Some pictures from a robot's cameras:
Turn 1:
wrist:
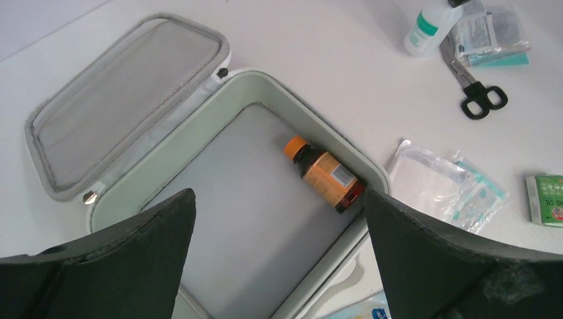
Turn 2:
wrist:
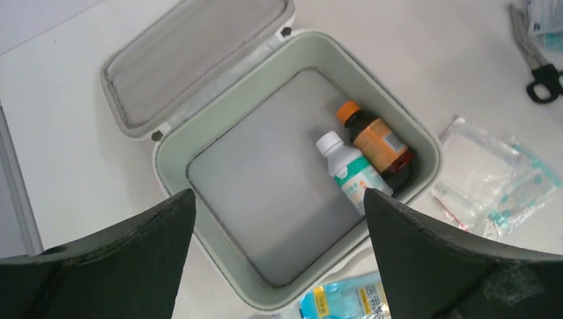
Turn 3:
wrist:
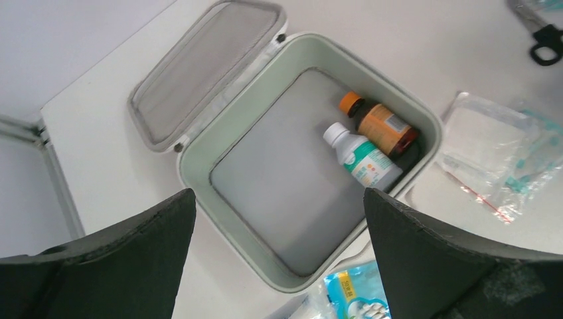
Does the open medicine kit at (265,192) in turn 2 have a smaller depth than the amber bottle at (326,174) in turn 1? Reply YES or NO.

NO

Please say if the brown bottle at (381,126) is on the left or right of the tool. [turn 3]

right

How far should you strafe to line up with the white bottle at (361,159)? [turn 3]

right 93 mm

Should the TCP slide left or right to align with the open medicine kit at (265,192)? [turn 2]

left

